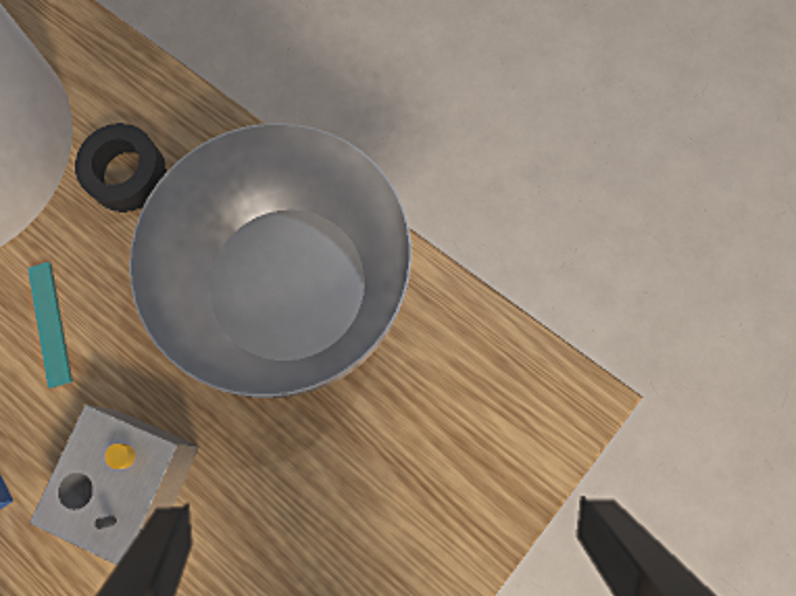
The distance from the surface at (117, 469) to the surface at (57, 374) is 3.6in.
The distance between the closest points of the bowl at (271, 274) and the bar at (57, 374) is 3.2in.
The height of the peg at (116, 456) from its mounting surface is 0.4in.
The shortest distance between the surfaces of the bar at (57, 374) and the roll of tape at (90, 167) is 2.0in.
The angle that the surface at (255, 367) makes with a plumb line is 45°.
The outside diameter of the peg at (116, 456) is 0.5in.
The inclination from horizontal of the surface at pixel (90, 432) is 0°.
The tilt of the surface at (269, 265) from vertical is 90°.
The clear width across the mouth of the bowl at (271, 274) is 6.0in.
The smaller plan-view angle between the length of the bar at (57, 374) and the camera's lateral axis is 73°.
